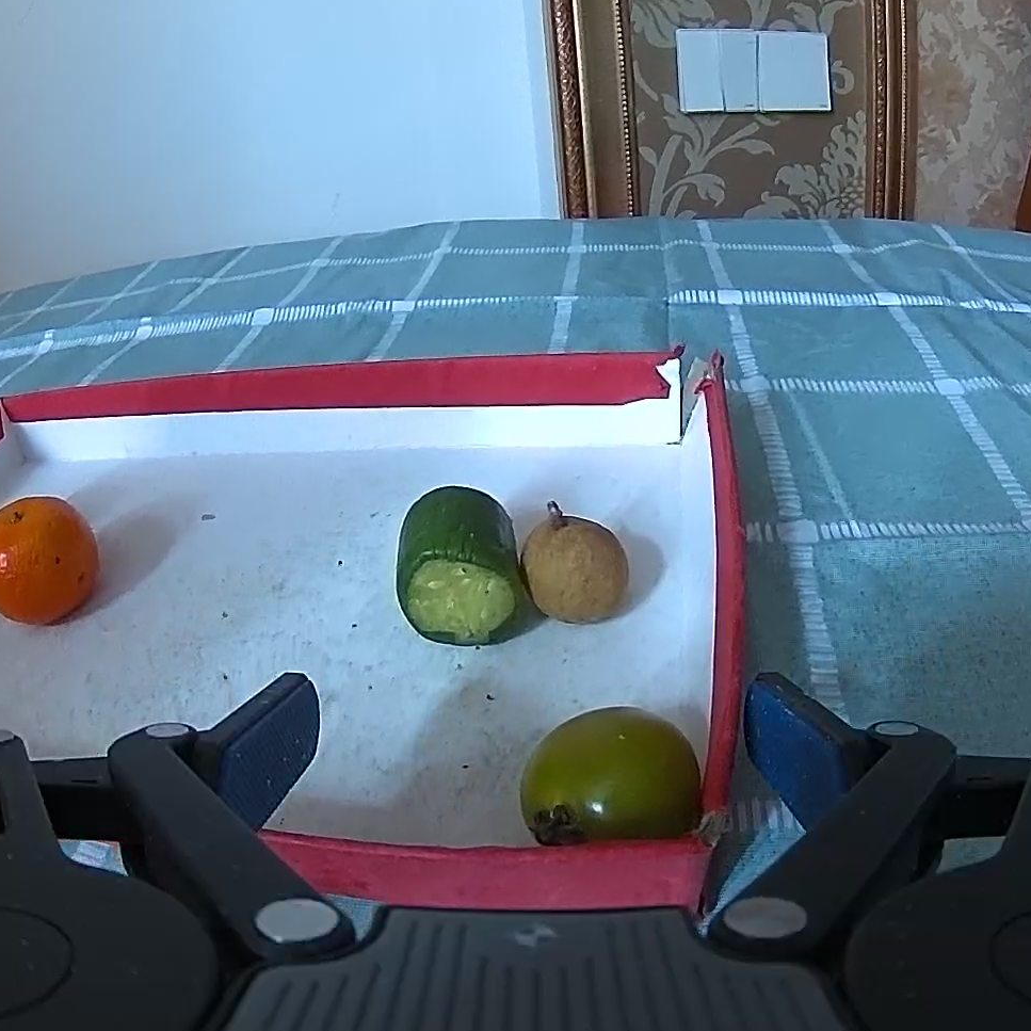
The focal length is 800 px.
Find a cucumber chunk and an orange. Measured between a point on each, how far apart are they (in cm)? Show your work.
Cucumber chunk: pixel (458, 566), depth: about 20.1 cm
Orange: pixel (37, 561), depth: about 21.4 cm
Offset in the image plane: about 13.5 cm
Depth offset = 21.4 - 20.1 = 1.3 cm
Total distance = sqrt(offset in the image plane^2 + depth offset^2) = sqrt(13.5^2 + 1.3^2) = 13.6 cm
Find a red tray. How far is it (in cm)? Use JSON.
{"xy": [728, 553], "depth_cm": 18.6}
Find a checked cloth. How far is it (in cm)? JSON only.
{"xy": [1021, 553], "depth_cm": 22.2}
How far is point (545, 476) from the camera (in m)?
0.273
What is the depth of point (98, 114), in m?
0.703
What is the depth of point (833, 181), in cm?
79.1
